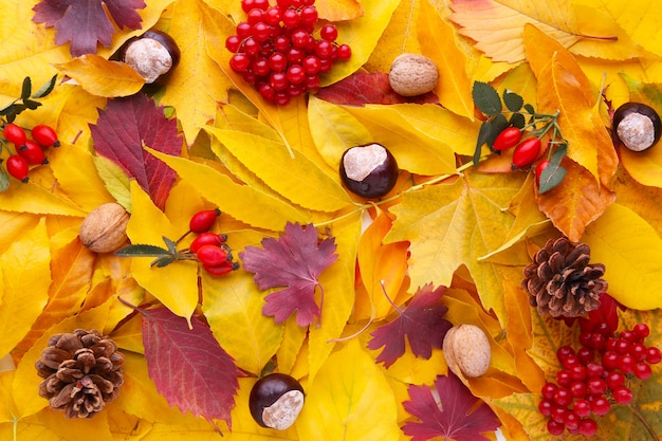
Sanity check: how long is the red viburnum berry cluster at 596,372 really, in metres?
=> ~0.078 metres
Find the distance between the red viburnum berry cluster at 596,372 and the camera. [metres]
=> ~0.570 metres
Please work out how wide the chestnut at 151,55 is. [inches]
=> ~1.3 inches
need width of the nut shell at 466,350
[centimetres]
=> ~3.0 centimetres
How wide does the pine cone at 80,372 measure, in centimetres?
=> ~4.6 centimetres
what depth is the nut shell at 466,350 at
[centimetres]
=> ~56.2 centimetres
